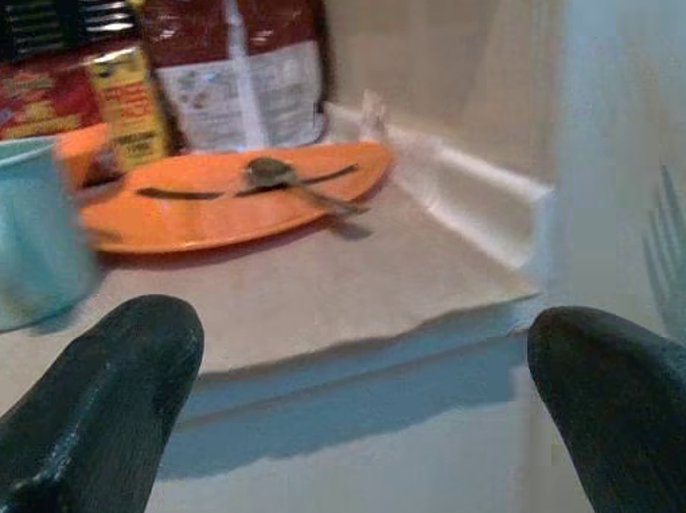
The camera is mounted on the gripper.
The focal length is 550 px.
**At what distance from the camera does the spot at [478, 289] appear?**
About 25.4 cm.

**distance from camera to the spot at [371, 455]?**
30.0 cm.

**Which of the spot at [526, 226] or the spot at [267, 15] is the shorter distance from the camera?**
That would be the spot at [526, 226].

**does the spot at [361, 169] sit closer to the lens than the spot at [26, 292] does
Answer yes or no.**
no

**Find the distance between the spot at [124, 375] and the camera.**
Its depth is about 6.9 cm.

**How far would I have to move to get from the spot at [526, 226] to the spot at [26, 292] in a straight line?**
I get 23.9 cm.

